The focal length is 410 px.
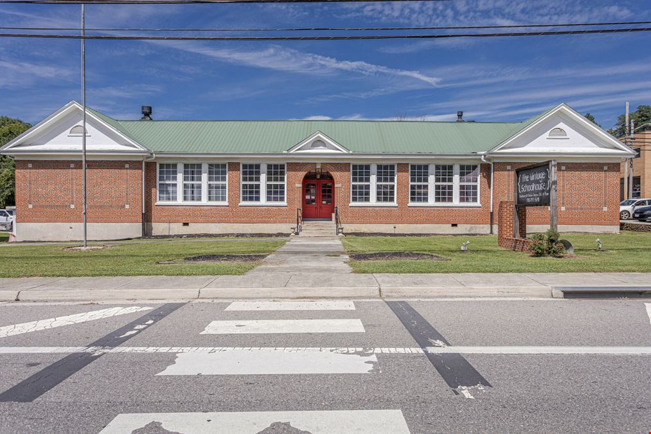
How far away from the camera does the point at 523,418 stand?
3258 mm

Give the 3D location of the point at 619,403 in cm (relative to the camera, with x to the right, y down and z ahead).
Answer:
(247, 156, 348)

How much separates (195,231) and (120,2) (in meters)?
14.5

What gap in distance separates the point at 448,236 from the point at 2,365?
20319 mm

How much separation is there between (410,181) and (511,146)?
19.0 feet

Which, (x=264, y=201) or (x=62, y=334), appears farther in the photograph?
(x=264, y=201)

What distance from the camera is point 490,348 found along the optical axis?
4.89 meters

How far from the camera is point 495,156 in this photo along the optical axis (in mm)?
22875

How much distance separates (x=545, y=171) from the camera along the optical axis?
43.4 ft

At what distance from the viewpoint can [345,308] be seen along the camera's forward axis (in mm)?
6973

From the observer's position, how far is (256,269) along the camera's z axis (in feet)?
34.1

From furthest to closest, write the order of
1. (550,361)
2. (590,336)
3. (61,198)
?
(61,198)
(590,336)
(550,361)

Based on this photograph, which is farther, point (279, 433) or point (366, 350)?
point (366, 350)

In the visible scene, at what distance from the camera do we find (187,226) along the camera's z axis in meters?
23.4

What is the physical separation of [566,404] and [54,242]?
24444 mm

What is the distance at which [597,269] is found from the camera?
10.0m

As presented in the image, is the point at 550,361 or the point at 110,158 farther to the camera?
the point at 110,158

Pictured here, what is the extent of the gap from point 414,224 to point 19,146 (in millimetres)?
21885

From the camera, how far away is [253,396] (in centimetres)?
368

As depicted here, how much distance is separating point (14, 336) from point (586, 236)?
23.0 metres

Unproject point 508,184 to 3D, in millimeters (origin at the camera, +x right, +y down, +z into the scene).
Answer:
(10283, -1847, 23375)

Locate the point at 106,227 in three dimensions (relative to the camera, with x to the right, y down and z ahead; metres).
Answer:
(-12.05, 0.60, 22.81)

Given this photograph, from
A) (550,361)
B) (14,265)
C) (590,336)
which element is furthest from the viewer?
(14,265)
